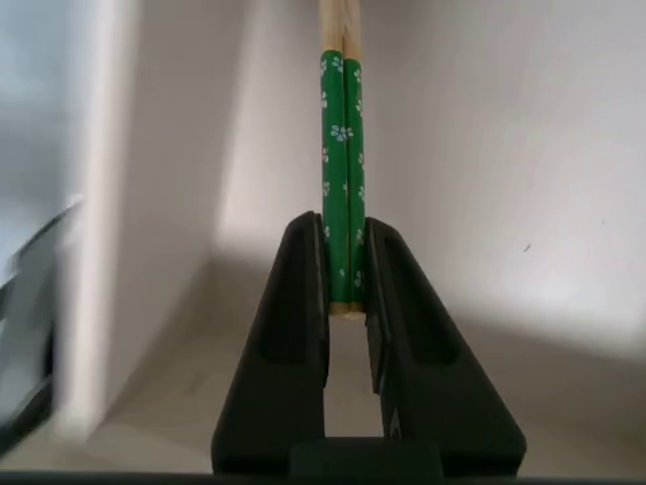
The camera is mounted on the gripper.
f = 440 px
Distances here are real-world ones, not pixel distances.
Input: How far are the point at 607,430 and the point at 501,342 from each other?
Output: 9.5 cm
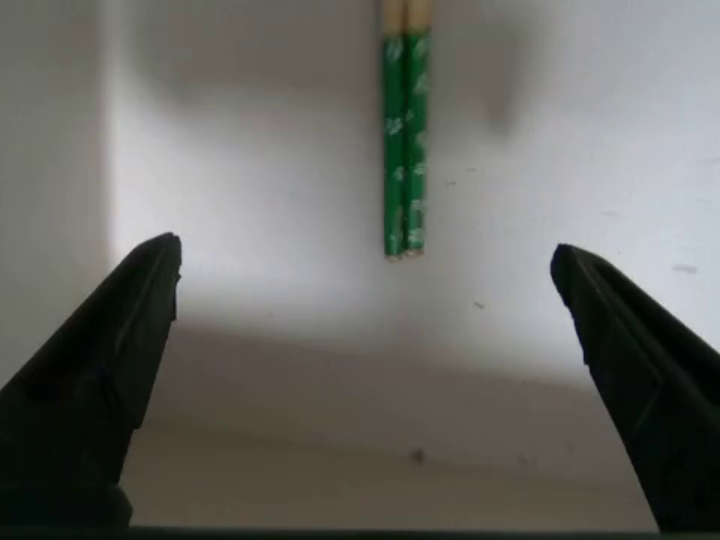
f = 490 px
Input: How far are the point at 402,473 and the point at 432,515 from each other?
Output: 2.1 cm
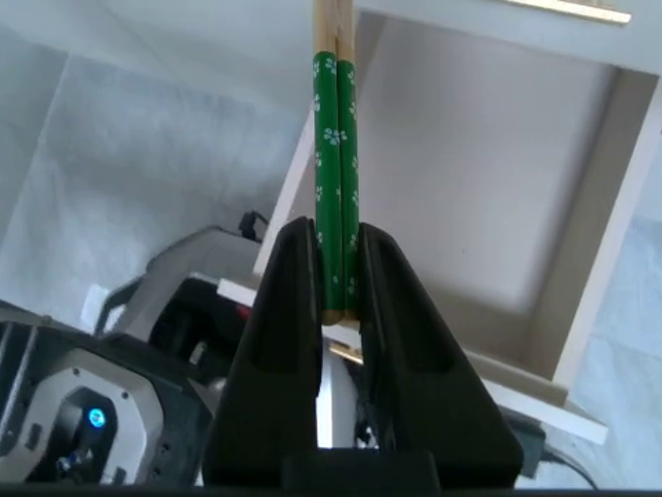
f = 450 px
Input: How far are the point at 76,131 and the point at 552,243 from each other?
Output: 116.0 cm
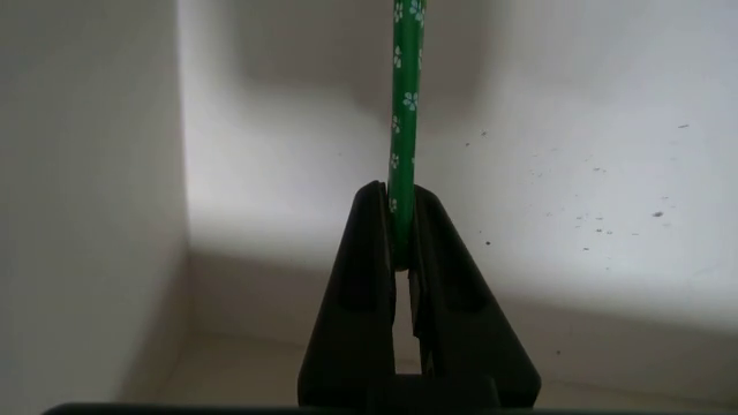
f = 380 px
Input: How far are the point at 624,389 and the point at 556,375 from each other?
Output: 4.7 cm
